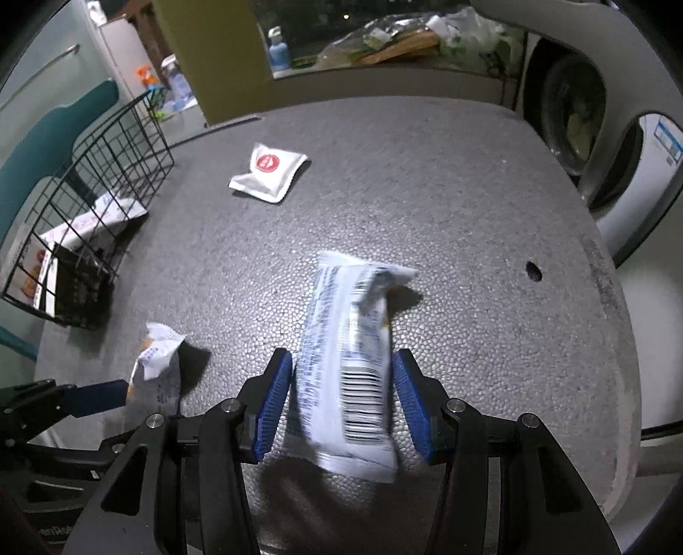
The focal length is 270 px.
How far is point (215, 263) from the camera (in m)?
0.186
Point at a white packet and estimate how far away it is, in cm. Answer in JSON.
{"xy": [337, 419], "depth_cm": 9.5}
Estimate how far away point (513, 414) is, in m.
0.109
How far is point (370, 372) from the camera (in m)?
0.102
